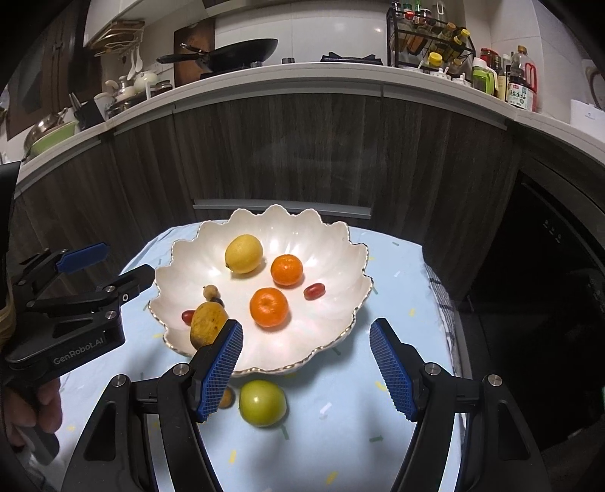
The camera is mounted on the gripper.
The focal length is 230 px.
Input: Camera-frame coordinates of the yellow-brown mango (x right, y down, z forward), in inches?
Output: (-4.2, 2.8, 9.1)
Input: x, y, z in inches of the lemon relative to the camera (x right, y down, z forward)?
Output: (-3.4, -0.4, 12.6)
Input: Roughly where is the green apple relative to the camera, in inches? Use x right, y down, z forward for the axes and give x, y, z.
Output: (-1.5, 4.9, 6.9)
